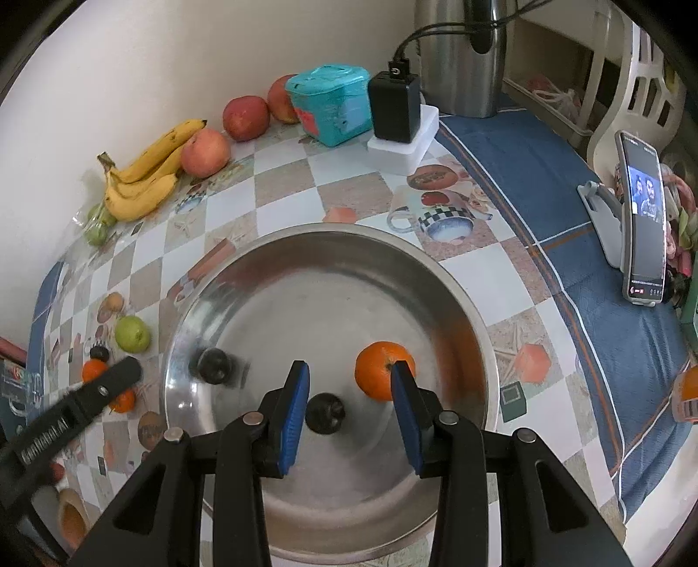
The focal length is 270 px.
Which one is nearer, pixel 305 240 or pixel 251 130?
pixel 305 240

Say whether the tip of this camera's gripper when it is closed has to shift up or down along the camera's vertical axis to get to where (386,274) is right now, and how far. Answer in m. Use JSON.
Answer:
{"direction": "up", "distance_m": 0.055}

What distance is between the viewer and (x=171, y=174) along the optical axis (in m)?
0.311

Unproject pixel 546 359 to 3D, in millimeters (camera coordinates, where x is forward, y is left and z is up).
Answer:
(154, -146, -43)

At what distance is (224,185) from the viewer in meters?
0.290

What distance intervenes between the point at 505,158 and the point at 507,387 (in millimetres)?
249

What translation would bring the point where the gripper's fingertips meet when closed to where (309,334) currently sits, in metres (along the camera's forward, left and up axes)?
(0.067, 0.029, 0.011)

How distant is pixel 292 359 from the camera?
191mm

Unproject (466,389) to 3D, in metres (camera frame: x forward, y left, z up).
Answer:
(0.146, -0.073, -0.055)

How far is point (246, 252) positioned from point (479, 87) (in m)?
0.362

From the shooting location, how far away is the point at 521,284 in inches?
7.05

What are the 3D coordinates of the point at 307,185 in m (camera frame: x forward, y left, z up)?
(0.259, 0.042, 0.119)

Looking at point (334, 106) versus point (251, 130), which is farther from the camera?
point (251, 130)

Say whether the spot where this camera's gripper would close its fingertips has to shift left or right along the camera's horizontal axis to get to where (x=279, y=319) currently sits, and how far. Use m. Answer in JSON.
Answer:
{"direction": "left", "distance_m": 0.054}

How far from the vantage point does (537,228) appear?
0.196 meters

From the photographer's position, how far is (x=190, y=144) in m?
0.270

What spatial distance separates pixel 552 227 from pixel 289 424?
26.7 cm

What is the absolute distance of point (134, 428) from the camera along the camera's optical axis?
7.35 inches

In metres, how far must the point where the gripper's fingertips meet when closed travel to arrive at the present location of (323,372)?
0.059

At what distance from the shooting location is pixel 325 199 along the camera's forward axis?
24.6 centimetres

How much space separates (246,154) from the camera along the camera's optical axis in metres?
0.314

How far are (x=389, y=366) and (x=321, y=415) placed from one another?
51 mm

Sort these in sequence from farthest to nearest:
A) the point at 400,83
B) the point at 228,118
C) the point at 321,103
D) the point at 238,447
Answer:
the point at 228,118
the point at 321,103
the point at 400,83
the point at 238,447

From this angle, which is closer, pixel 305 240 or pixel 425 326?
pixel 425 326

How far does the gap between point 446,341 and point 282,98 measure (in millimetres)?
362

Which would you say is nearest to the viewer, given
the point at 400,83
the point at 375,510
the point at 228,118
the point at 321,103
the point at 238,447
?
the point at 238,447

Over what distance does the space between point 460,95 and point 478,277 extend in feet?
0.893
